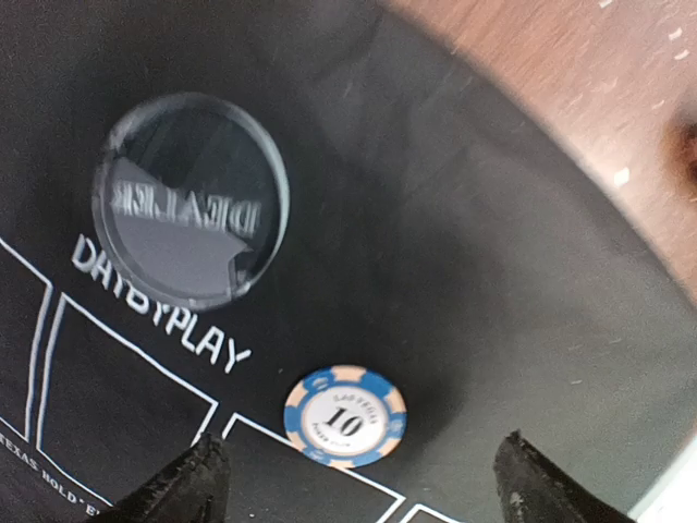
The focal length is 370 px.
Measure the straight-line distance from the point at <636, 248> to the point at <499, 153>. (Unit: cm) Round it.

7

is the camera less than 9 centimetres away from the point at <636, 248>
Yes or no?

No.

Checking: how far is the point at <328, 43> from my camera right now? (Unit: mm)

96

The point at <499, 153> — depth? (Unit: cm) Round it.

10

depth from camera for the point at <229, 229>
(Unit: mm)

101

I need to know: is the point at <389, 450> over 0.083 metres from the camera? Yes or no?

Yes.

